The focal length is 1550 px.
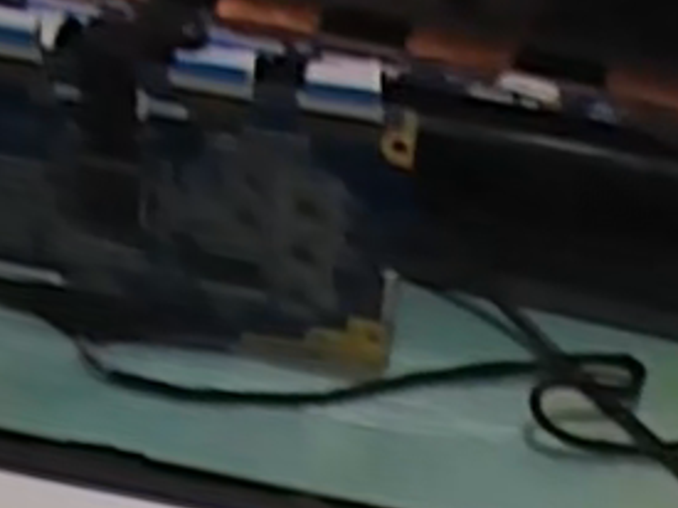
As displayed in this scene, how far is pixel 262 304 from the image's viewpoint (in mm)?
521

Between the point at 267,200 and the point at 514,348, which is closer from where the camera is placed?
the point at 267,200

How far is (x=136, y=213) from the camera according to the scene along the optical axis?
516 millimetres

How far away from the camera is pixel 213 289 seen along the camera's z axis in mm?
524

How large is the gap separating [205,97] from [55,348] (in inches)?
4.63

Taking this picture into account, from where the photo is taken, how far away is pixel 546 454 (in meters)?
0.52

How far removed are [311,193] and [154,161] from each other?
0.05 metres

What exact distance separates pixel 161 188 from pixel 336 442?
103 millimetres

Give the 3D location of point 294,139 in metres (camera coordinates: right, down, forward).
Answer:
(-0.014, -0.036, 0.485)

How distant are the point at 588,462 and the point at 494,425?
3.6 centimetres

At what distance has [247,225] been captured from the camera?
509 mm

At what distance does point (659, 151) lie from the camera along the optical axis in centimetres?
52.3

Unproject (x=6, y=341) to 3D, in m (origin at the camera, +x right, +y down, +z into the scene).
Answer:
(-0.117, 0.031, 0.539)

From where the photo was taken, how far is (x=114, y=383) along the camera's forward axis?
52.9 cm

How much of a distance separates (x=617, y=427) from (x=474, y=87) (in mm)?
125

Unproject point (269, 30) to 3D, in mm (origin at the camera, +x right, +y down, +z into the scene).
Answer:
(-25, -79, 558)

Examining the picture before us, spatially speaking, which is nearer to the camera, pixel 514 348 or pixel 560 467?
pixel 560 467

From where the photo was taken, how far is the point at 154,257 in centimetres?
52.3

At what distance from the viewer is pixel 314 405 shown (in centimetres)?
53.7

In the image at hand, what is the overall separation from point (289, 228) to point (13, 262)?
0.341ft
